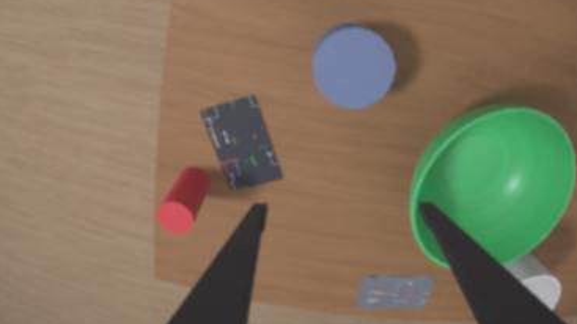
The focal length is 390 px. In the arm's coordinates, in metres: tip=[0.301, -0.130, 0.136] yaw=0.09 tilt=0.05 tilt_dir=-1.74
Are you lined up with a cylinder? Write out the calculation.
Cylinder: at (352, 65)
Where the gripper would land: (324, 85)
Gap right in the picture ≈ 0.019 m
Gap up in the picture ≈ 0.027 m
Picture right, in the arm's axes = (cos(yaw), sin(yaw)) = (cos(0.09), sin(0.09)) = (0.996, 0.090)
Picture up, in the arm's axes = (-sin(yaw), cos(yaw)) = (-0.090, 0.996)
Move = gap right × picture right + gap up × picture up = 0.019 × (0.996, 0.090) + 0.027 × (-0.090, 0.996) = (0.016, 0.029) m
Goal = tip + move = (0.301, -0.130) + (0.016, 0.029) = (0.317, -0.101) m
Length of the move = √(0.016² + 0.029²) = 0.033 m
Lined up (within 0.02 m)? 0.033 ≥ 0.02, so no
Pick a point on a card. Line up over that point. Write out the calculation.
Card: at (242, 143)
Where the gripper would land: (324, 85)
Gap right in the picture ≈ -0.073 m
Gap up in the picture ≈ -0.055 m
Picture right, in the arm's axes = (cos(yaw), sin(yaw)) = (cos(0.09), sin(0.09)) = (0.996, 0.090)
Picture up, in the arm's axes = (-sin(yaw), cos(yaw)) = (-0.090, 0.996)
Move = gap right × picture right + gap up × picture up = -0.073 × (0.996, 0.090) + (-0.055) × (-0.090, 0.996) = (-0.068, -0.061) m
Goal = tip + move = (0.301, -0.130) + (-0.068, -0.061) = (0.233, -0.191) m
Length of the move = √((-0.068)² + (-0.061)²) = 0.091 m
Lined up before the move (within 0.02 m)? 0.091 ≥ 0.02, so no
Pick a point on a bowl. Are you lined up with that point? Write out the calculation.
Bowl: at (496, 180)
Where the gripper would land: (324, 85)
Gap right in the picture ≈ 0.177 m
Gap up in the picture ≈ -0.092 m
Picture right, in the arm's axes = (cos(yaw), sin(yaw)) = (cos(0.09), sin(0.09)) = (0.996, 0.090)
Picture up, in the arm's axes = (-sin(yaw), cos(yaw)) = (-0.090, 0.996)
Move = gap right × picture right + gap up × picture up = 0.177 × (0.996, 0.090) + (-0.092) × (-0.090, 0.996) = (0.185, -0.076) m
Goal = tip + move = (0.301, -0.130) + (0.185, -0.076) = (0.486, -0.206) m
Length of the move = √(0.185² + (-0.076)²) = 0.200 m
Lined up (within 0.02 m)? 0.200 ≥ 0.02, so no
